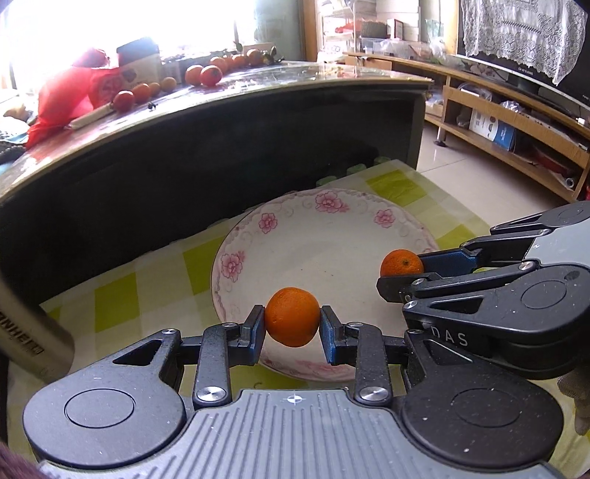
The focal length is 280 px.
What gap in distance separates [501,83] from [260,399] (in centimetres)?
142.9

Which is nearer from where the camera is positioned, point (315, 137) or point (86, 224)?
point (86, 224)

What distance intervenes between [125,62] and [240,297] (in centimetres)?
54.0

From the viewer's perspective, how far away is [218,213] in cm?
29.0

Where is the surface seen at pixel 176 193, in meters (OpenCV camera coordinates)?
(-0.115, -0.053, 0.250)

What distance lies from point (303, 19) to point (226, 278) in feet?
9.730

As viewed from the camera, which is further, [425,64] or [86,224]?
[425,64]

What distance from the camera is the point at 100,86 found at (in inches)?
13.53

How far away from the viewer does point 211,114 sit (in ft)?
0.701

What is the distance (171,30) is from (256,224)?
2586mm

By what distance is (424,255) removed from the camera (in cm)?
18.2

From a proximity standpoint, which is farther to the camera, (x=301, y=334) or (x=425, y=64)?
(x=425, y=64)

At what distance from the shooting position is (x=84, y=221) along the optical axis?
211 millimetres

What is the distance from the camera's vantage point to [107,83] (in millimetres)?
361

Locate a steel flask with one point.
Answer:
[25,331]

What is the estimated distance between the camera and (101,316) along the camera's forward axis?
0.219 meters

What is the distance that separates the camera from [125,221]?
23.7 cm

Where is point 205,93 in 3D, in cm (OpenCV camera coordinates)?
(-9.1, -15.9, 24.0)
